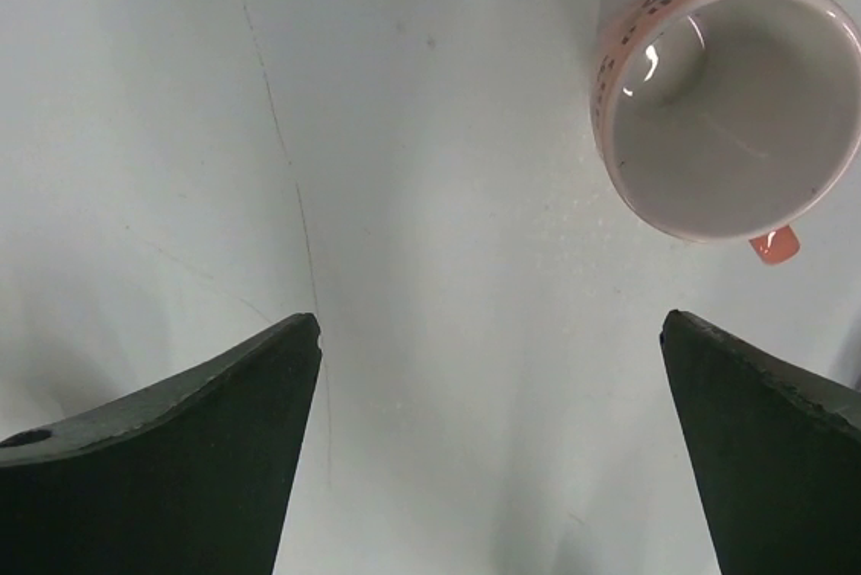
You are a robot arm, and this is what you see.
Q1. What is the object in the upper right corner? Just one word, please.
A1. Mug

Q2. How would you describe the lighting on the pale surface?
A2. Dim and soft, with faint shadows

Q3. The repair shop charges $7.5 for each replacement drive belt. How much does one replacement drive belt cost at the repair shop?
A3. $7.5

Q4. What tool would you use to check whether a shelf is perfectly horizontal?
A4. A spirit level

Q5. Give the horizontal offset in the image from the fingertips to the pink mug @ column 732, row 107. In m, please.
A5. 0.084 m right

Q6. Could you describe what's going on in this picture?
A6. Two dark gripper fingers reach in from the lower left and lower right over a pale, scratched surface. A pinkish cup with a whitish inside sits partly cut off at the upper right, and the space between the fingers is empty.

